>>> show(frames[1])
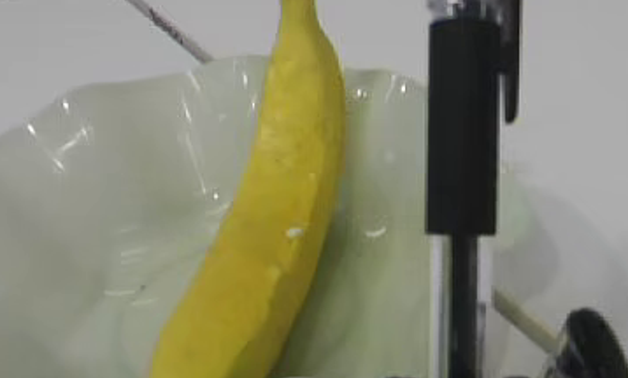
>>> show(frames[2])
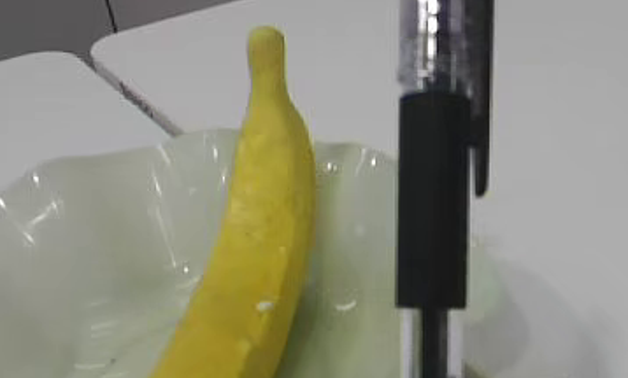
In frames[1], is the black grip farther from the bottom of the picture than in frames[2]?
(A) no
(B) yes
(B)
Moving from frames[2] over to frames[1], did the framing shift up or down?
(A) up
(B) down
(B)
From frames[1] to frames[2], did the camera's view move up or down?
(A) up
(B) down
(A)
